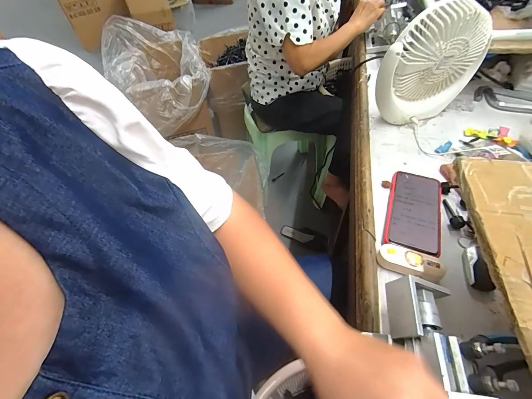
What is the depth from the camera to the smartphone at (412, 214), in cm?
44.5
